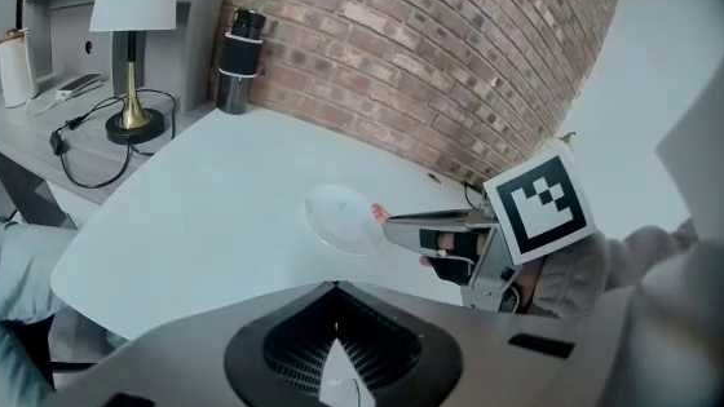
Question: Find the true width of the plate. Measure in centimeters. Tell me briefly.
Answer: About 15 cm.

Question: How far would I have to move to get from the black bottle at pixel (237, 63) to the plate at pixel (344, 217) in a straight line? Measure in centimeters. Tell me briefly.
Answer: About 40 cm.

